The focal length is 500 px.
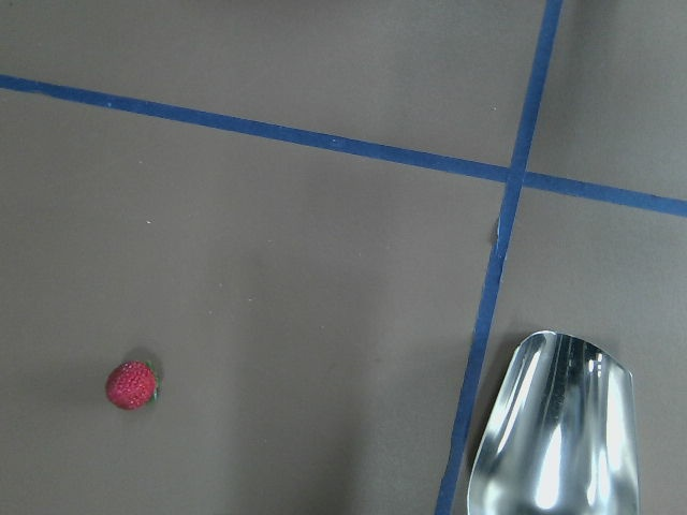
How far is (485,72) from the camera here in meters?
0.327

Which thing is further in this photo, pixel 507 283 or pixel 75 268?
pixel 75 268

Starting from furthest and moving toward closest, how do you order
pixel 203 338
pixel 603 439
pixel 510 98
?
pixel 203 338 → pixel 510 98 → pixel 603 439

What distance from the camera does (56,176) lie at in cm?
36.0

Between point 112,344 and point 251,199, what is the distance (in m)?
0.146

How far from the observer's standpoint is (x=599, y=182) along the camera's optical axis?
0.320 m

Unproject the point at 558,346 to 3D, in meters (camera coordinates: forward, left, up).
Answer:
(0.311, -0.134, -0.057)

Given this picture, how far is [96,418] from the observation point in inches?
14.03

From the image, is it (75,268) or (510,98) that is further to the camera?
(75,268)

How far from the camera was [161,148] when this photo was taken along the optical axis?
1.152 feet

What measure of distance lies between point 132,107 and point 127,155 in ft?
0.111

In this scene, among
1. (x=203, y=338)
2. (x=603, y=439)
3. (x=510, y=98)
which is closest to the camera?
(x=603, y=439)

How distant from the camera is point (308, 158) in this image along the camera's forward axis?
1.116 feet

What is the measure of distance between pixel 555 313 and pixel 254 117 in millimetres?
241

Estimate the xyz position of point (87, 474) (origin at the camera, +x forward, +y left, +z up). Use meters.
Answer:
(0.357, 0.186, -0.158)

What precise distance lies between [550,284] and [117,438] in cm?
31.8

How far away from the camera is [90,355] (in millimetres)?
357

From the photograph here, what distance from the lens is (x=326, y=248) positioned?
33.9 centimetres

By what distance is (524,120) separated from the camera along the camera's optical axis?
1.065 feet

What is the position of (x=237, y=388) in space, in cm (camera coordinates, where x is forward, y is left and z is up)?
(34.5, 7.5, -9.3)

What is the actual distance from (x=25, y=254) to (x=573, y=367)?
38.6 cm

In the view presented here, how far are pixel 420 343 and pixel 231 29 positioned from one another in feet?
0.830

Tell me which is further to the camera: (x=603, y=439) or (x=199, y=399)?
(x=199, y=399)
